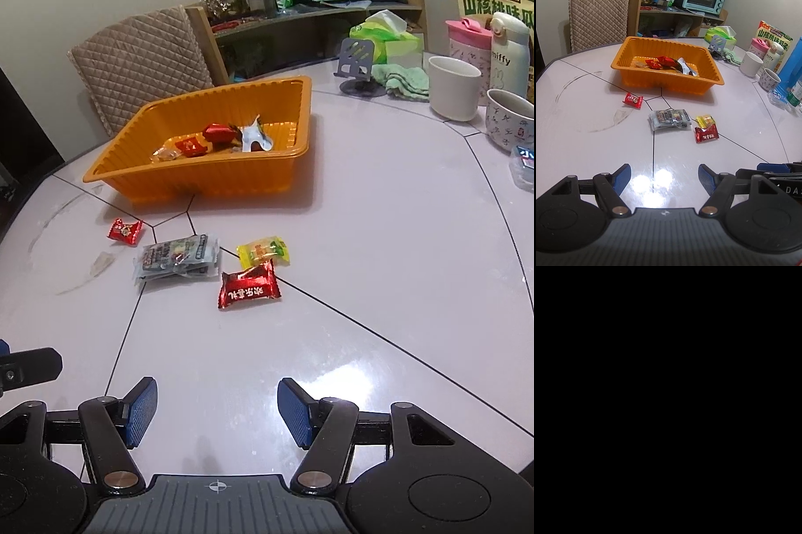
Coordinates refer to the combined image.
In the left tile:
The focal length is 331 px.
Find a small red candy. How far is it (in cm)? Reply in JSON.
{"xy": [125, 230], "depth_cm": 37.3}
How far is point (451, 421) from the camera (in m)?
0.18
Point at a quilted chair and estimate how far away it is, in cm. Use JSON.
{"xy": [137, 62], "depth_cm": 90.6}
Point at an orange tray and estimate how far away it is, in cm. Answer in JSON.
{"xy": [137, 177], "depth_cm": 36.8}
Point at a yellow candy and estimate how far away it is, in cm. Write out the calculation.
Pixel: (263, 251)
Edges: (239, 255), (288, 249)
Apparent size = √((288 - 239)² + (255 - 249)²) = 49 px
Physical size ≈ 4.6 cm
Depth = focal length × physical size / apparent size = 331 × 4.6 / 49 = 31.1 cm
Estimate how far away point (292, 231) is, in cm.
31.8
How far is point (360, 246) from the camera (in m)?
0.28
